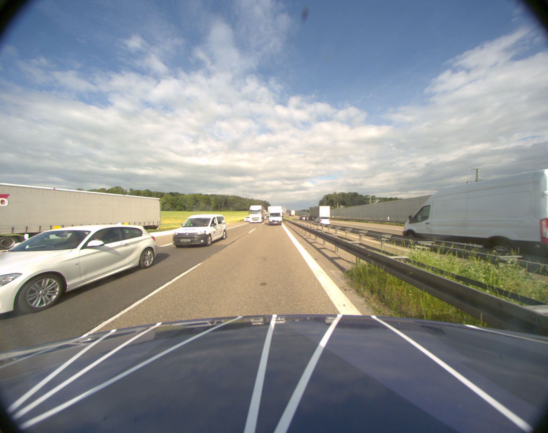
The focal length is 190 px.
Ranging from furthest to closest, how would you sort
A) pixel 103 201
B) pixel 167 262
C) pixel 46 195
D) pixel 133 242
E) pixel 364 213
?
pixel 364 213, pixel 103 201, pixel 46 195, pixel 167 262, pixel 133 242

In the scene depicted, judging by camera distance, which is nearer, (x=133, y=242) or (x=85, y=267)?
(x=85, y=267)

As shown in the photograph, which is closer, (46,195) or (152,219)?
(46,195)

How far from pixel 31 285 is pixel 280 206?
29191 mm

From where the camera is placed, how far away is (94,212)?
16366 mm

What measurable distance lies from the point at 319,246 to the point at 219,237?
246 inches

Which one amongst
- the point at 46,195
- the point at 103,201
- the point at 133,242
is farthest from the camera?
the point at 103,201

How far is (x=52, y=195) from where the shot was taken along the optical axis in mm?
13905

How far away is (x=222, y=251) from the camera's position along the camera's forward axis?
9.24 metres

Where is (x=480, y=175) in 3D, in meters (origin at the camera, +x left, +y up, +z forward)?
(-46.39, 9.77, 43.49)

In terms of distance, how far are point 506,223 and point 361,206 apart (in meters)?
51.9

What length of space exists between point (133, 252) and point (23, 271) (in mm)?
2278

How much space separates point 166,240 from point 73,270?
37.4 ft

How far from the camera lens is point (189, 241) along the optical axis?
9.56m

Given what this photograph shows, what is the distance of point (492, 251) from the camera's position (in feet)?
19.3

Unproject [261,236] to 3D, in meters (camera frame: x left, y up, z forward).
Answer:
(1.13, -1.44, 15.64)

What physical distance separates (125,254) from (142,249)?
629 mm

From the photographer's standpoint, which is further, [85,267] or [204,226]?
[204,226]

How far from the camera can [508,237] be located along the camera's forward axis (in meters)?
5.51

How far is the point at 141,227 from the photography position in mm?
20531

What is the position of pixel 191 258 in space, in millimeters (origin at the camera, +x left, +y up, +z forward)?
(3444, -1648, 7927)

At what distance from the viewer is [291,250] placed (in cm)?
929

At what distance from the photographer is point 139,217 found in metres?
20.3
